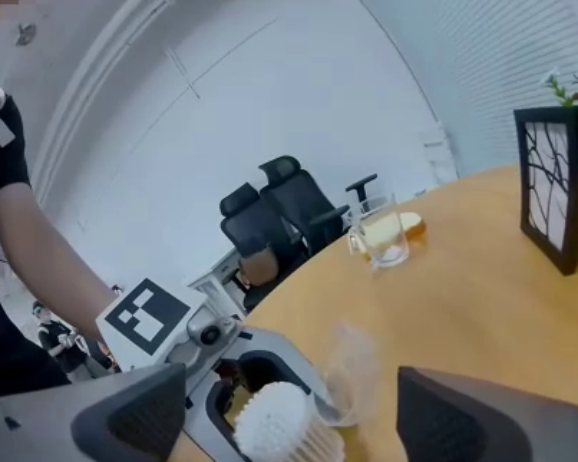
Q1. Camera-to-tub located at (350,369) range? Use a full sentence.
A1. Measured from the camera, the tub located at (350,369) is 19.3cm away.

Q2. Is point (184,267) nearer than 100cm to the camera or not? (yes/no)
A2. no

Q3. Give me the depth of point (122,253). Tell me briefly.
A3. The image puts point (122,253) at a depth of 240.9cm.

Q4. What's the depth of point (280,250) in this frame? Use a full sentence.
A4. From where the picture was taken, point (280,250) is about 172.8cm away.

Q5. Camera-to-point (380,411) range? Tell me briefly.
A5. The image puts point (380,411) at a depth of 13.5cm.

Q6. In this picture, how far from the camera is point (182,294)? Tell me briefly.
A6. The image puts point (182,294) at a depth of 17.5cm.

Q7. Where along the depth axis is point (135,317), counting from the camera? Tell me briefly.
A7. The distance from the camera to point (135,317) is 14.4cm.

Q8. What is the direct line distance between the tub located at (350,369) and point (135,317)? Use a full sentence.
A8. The actual distance between the tub located at (350,369) and point (135,317) is close to 21.2cm.

